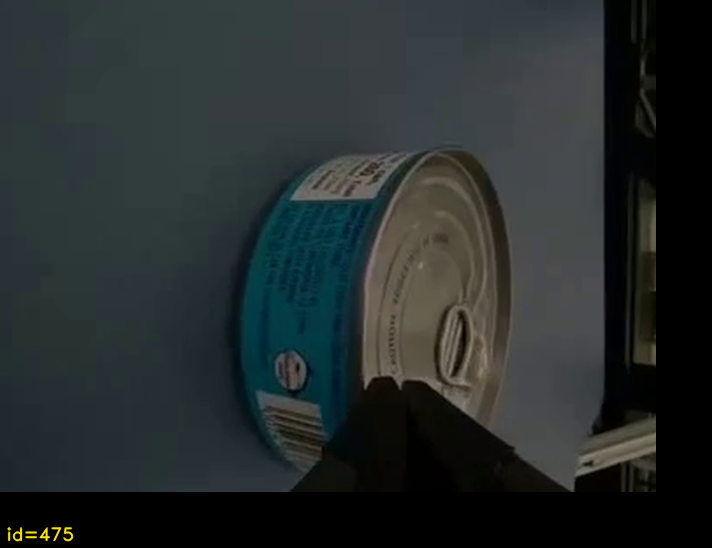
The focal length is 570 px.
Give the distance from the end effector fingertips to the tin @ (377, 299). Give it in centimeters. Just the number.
2.2
